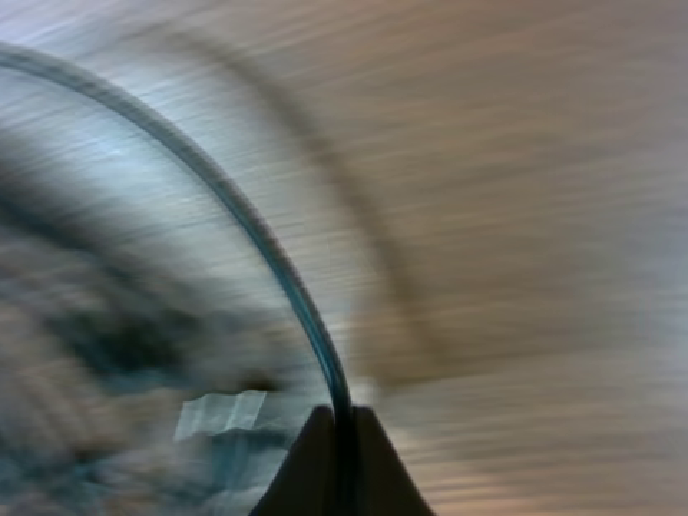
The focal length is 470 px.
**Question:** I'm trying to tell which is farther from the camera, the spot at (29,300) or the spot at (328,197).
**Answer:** The spot at (29,300).

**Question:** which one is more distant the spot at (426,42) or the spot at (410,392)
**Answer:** The spot at (410,392).

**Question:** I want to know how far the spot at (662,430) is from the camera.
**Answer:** 0.094 metres.

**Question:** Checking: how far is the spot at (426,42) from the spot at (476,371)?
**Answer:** 0.064 metres.

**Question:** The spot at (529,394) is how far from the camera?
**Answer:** 0.096 metres.

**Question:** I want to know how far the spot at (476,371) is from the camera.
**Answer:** 0.097 metres.

